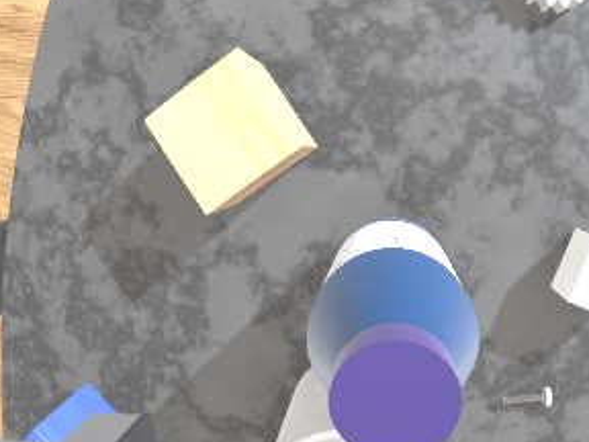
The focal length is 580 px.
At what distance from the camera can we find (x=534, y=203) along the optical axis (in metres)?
0.247

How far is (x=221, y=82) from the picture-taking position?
21.7 centimetres

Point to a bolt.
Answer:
[532, 398]

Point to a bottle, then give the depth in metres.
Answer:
(393, 363), 0.120 metres

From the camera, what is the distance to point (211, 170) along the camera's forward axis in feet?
0.726

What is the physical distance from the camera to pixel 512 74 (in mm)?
242

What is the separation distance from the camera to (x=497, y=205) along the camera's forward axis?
0.820 feet

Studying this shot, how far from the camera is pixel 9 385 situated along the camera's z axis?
0.304 metres

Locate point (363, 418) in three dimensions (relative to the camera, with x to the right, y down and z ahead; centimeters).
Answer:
(1.5, 4.4, 12.2)

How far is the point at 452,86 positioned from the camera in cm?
24.7

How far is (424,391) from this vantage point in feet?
0.391

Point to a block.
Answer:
[230, 131]

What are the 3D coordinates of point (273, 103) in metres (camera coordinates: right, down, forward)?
(-0.009, -0.044, 0.215)

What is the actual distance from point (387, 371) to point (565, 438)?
0.646 feet
